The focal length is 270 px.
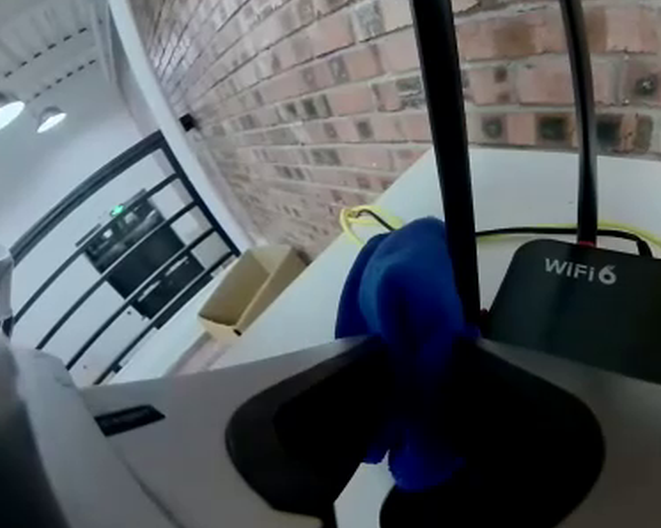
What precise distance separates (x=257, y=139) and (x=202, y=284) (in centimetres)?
110.1

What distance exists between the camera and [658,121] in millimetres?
112

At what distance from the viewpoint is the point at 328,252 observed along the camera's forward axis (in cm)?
30.2

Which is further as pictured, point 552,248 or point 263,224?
point 263,224

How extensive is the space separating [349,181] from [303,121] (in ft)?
0.613

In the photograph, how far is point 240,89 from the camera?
73.3 centimetres

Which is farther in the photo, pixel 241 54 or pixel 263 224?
pixel 263 224

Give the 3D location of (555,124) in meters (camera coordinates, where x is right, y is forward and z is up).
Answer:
(0.265, 0.213, 0.162)

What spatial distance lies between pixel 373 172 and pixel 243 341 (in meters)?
0.427

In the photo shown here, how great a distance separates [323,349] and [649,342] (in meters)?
0.143

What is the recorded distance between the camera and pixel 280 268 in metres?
1.222

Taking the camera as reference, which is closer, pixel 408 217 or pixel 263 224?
pixel 408 217

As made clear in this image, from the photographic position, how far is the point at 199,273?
1.677 metres

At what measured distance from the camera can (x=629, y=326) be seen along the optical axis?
75 millimetres

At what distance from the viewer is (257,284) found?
147.5 centimetres

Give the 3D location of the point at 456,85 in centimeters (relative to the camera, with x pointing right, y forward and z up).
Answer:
(3.6, 6.4, 5.5)

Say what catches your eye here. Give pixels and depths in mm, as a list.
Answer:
- blue cloth [403, 318]: 95 mm

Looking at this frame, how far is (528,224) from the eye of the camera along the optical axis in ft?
0.634
